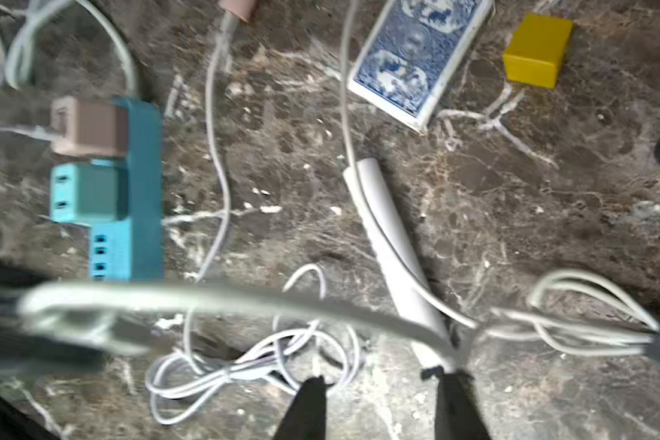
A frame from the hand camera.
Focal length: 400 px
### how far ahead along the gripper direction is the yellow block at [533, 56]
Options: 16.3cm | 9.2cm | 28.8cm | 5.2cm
16.3cm

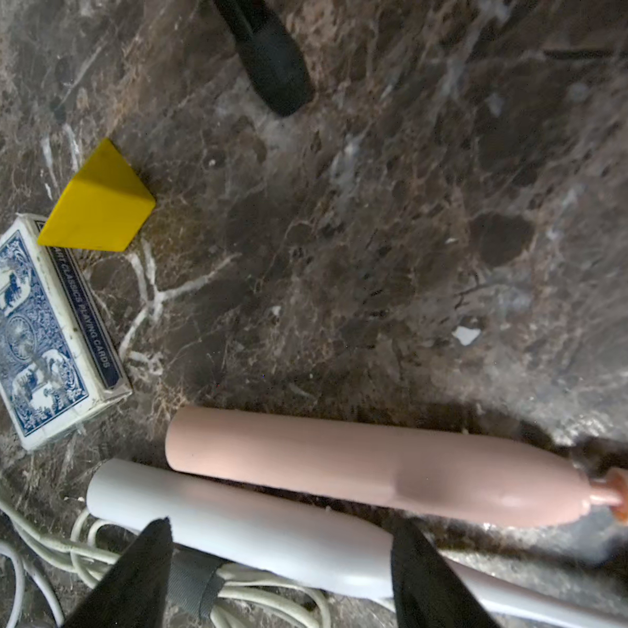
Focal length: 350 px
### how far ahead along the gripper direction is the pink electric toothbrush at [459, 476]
1.2cm.

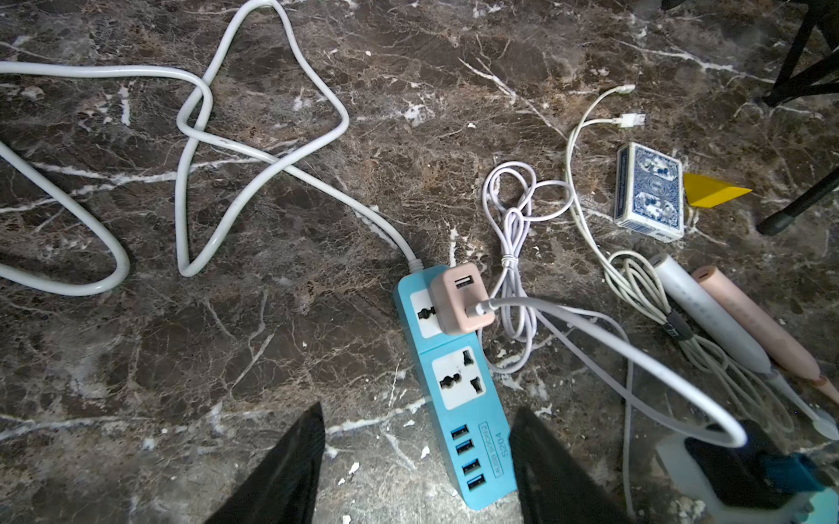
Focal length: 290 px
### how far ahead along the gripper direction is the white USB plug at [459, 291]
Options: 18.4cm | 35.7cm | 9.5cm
9.5cm

